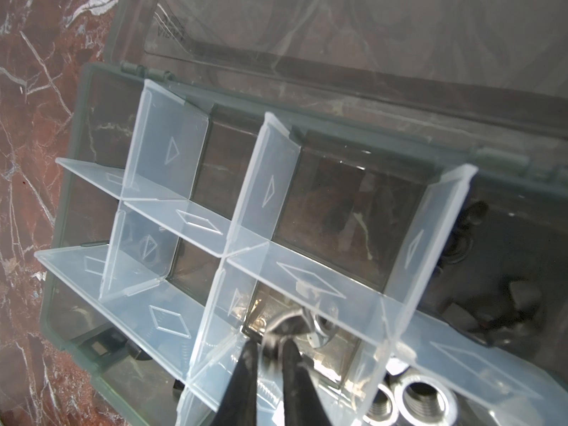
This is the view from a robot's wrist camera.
[request] Which is farther from the spot the photo was taken from, the spot at (25, 140) or the spot at (160, 320)?
[reply] the spot at (25, 140)
[request] Camera distance of the spot at (422, 190) in m?
[reply] 0.132 m
[request] Guess how far the spot at (134, 291) is from the lens. Use m.
[reply] 0.158 m
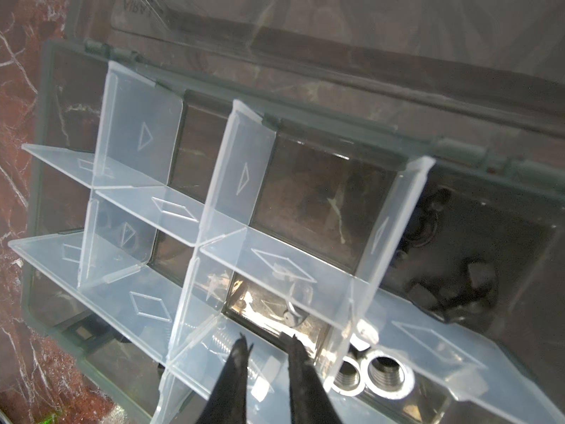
[request] Which is farther from the spot the photo was taken from, the spot at (481, 287) or the spot at (292, 371)?
[reply] the spot at (481, 287)
[request] Camera distance of the spot at (200, 313) in m?
[reply] 0.137 m
[request] Guess how far the spot at (362, 190) is from the lens. Use m.
[reply] 0.139 m
